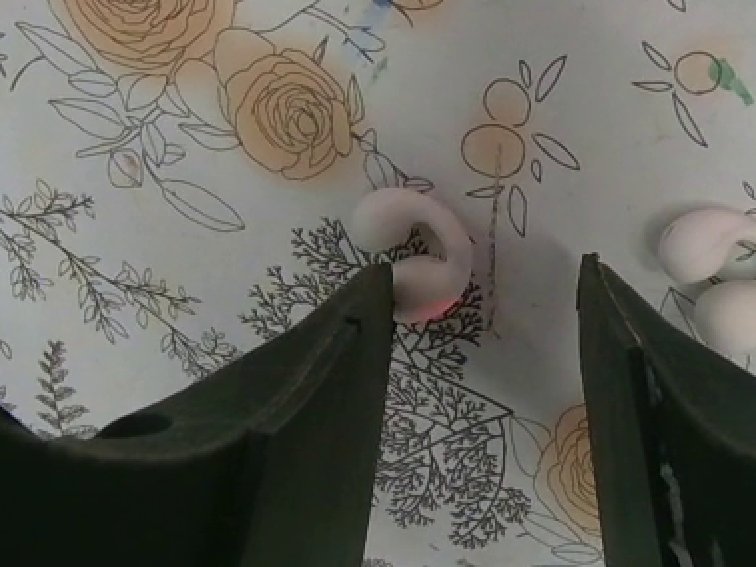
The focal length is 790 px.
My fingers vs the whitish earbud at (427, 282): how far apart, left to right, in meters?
0.012 m to the left
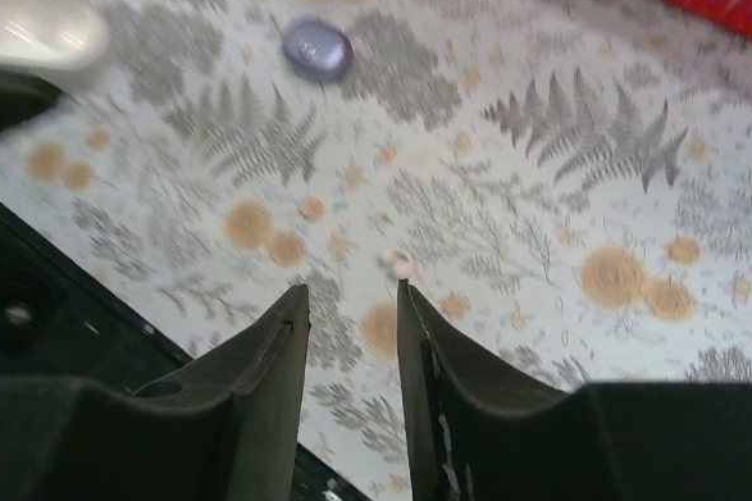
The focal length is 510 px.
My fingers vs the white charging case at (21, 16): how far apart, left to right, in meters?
0.090 m to the left
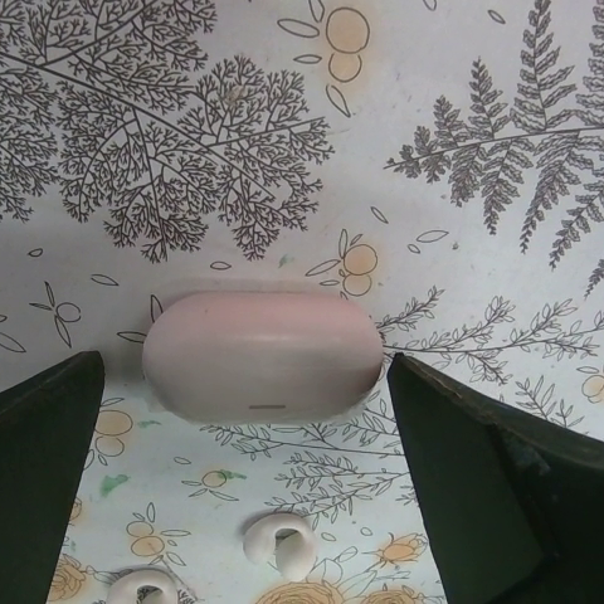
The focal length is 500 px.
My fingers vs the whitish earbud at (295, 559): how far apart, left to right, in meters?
0.018 m to the right
